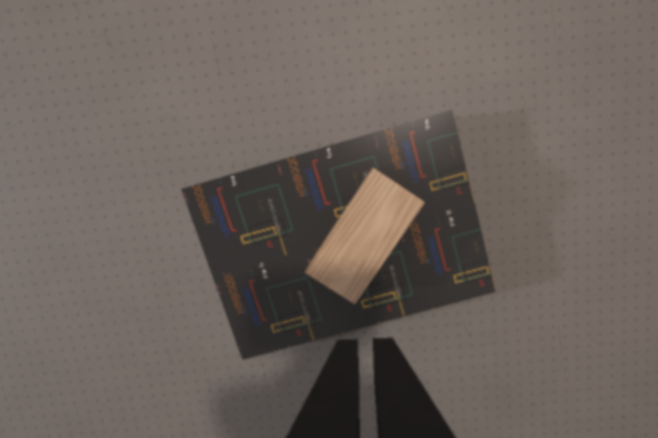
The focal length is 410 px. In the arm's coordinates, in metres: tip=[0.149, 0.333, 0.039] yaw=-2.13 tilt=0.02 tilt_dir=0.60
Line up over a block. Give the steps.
Block: pixel (363, 235)
Where the gripper would land: (366, 250)
Gap right in the picture ≈ -0.001 m
Gap up in the picture ≈ 0.008 m
Picture right, in the arm's axes = (cos(yaw), sin(yaw)) = (cos(-2.13), sin(-2.13)) = (-0.531, -0.848)
Picture up, in the arm's axes = (-sin(yaw), cos(yaw)) = (0.848, -0.531)
Move = gap right * picture right + gap up * picture up = -0.001 * (-0.531, -0.848) + 0.008 * (0.848, -0.531) = (0.007, -0.003) m
Target = tip + move = (0.149, 0.333) + (0.007, -0.003) = (0.156, 0.330) m
Length of the move = sqrt(0.007^2 + (-0.003)^2) = 0.008 m
Already lined up (within 0.02 m)? 0.008 < 0.02, so yes
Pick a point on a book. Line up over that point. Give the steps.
Book: pixel (300, 208)
Where the gripper would land: (366, 250)
Gap right in the picture ≈ -0.041 m
Gap up in the picture ≈ 0.020 m
Picture right, in the arm's axes = (cos(yaw), sin(yaw)) = (cos(-2.13), sin(-2.13)) = (-0.531, -0.848)
Picture up, in the arm's axes = (-sin(yaw), cos(yaw)) = (0.848, -0.531)
Move = gap right * picture right + gap up * picture up = -0.041 * (-0.531, -0.848) + 0.020 * (0.848, -0.531) = (0.039, 0.024) m
Target = tip + move = (0.149, 0.333) + (0.039, 0.024) = (0.188, 0.357) m
Length of the move = sqrt(0.039^2 + 0.024^2) = 0.046 m
Already lined up (within 0.02 m)? 0.046 >= 0.02, so no
